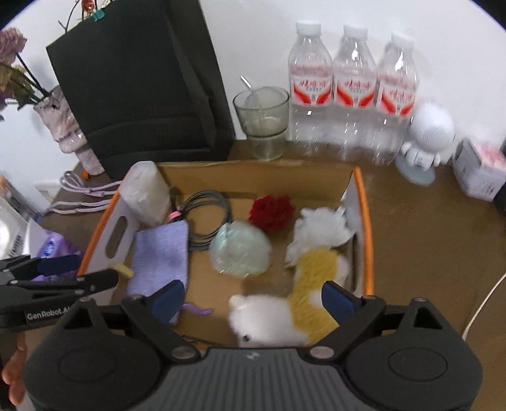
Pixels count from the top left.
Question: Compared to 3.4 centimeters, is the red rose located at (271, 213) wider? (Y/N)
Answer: Y

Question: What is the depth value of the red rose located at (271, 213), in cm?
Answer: 29.7 centimeters

